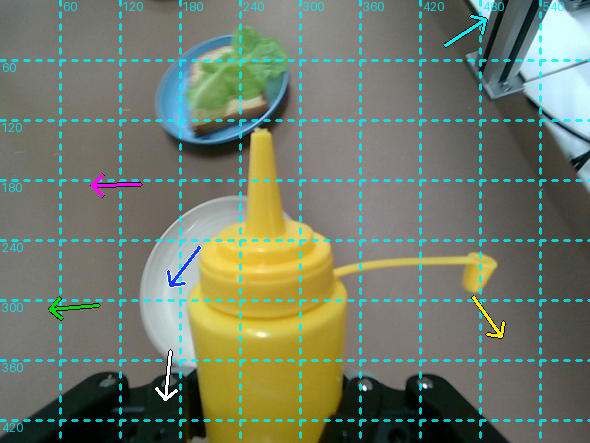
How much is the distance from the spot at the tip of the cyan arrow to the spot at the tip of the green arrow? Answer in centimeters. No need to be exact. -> My estimate is 71 cm.
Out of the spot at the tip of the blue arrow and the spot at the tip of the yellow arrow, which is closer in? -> I'd say the spot at the tip of the yellow arrow.
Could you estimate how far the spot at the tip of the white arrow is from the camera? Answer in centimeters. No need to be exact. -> Close to 11 cm.
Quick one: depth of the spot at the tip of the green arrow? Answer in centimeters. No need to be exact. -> Approximately 46 cm.
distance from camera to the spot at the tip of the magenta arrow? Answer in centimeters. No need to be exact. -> 53 cm, roughly.
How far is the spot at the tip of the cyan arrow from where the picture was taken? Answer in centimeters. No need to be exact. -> Around 50 cm.
